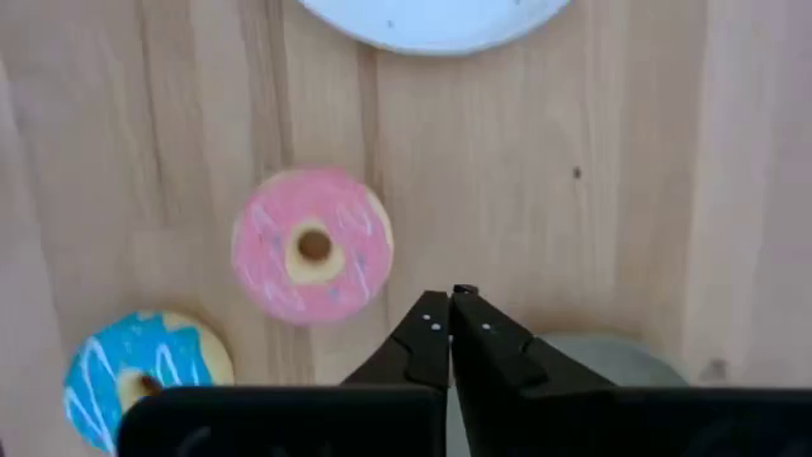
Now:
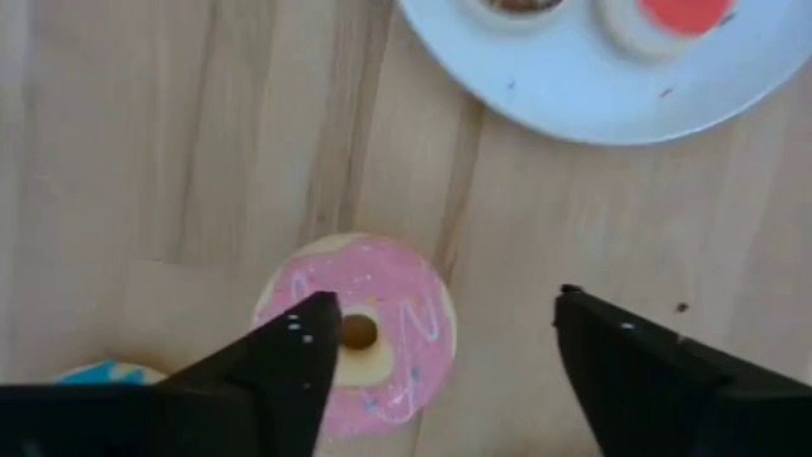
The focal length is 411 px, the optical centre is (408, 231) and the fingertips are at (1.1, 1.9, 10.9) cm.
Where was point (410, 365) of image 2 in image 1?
[355, 255]
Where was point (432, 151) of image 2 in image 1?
[341, 94]
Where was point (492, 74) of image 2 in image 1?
[373, 19]
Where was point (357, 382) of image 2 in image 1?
[320, 278]
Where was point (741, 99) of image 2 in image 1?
out of view
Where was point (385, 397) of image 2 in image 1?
[343, 283]
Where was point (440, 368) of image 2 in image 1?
[384, 255]
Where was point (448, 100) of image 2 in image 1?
[343, 51]
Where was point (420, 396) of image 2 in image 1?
[372, 277]
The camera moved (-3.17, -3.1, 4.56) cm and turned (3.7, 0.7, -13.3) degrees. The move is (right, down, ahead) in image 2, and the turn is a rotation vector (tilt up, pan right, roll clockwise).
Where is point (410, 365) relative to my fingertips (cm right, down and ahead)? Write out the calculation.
In image 1: (355, 255)
Lens distortion: small
Corrected for the turn = (355, 255) rotated by (-3.7, -0.7, 13.3) degrees = (342, 268)
Parallax in y = 268 - 365 = -97 px
Pixels from centre = 268 - 231 = 37 px
Depth = (focal length * move down - pixels from centre * move ahead) / parallax = (411 * (-3.1) - 37 * 4.56) / (-97) = (-1274.1 - 168.72) / (-97) = -1442.82 / (-97) = 14.9 cm
Right of the camera = (x - centre x) * depth / focal length = (410 - 408) * 14.9 / 411 = 0.1 cm
Down from the camera = (y - centre y) * depth / focal length = (365 - 231) * 14.9 / 411 = 4.9 cm
From the fingertips = (right, down, depth) - fingertips = (0.1, 4.9, 14.9) - (1.1, 1.9, 10.9) = (-1.0, 3.0, 4.0) cm
Would closing now pinch that exact spot? no
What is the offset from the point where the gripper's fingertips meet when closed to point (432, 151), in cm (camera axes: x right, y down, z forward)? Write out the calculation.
In image 1: (341, 94)
Lens distortion: small
Corrected for the turn = (341, 94) rotated by (-3.7, -0.7, 13.3) degrees = (367, 111)
Parallax in x = 367 - 432 = -65 px
Pixels from centre = 367 - 408 = -41 px
Depth = (focal length * move right - pixels from centre * move ahead) / parallax = (411 * (-3.17) - (-41) * 4.56) / (-65) = (-1302.87 - (-186.96)) / (-65) = -1115.91 / (-65) = 17.2 cm
Right of the camera = (x - centre x) * depth / focal length = (432 - 408) * 17.2 / 411 = 1.0 cm
Down from the camera = (y - centre y) * depth / focal length = (151 - 231) * 17.2 / 411 = -3.3 cm
From the fingertips = (right, down, depth) - fingertips = (1.0, -3.3, 17.2) - (1.1, 1.9, 10.9) = (-0.1, -5.2, 6.3) cm
Would closing now pinch that exact spot? no
